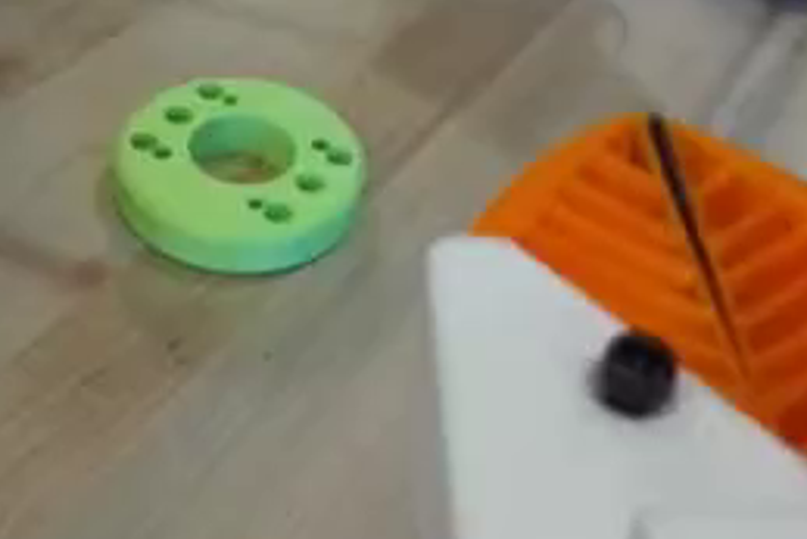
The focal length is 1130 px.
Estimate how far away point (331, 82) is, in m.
0.476
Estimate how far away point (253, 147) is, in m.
0.423
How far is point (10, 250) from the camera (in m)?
0.377
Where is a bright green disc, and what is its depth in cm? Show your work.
Pixel: (238, 166)
Endpoints: (113, 176), (362, 176)
Apparent span = 362 - 113 = 249 px
Actual span ~ 8.6 cm
Distance = focal length * actual span / apparent span = 1130 * 8.6 / 249 = 39.0 cm
